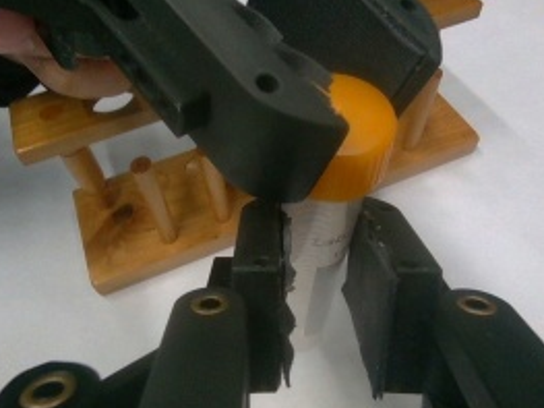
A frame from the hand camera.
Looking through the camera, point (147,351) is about 22 centimetres away.
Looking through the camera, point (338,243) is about 10 centimetres away.
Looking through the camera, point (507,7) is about 38 centimetres away.
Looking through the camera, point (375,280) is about 8 centimetres away.
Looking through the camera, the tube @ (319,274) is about 11 centimetres away.
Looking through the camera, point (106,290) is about 24 centimetres away.
